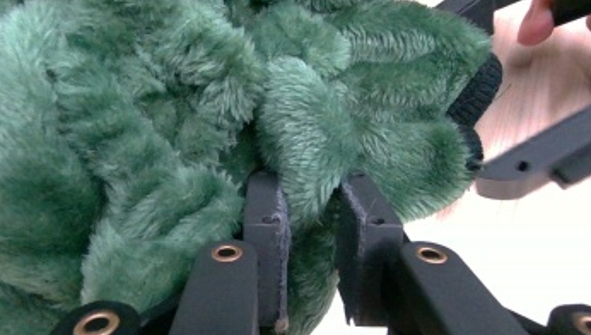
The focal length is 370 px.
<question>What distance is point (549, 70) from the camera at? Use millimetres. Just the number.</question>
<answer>191</answer>
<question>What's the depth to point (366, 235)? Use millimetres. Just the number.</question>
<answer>73</answer>
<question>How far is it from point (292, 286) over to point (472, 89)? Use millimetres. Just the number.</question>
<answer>75</answer>
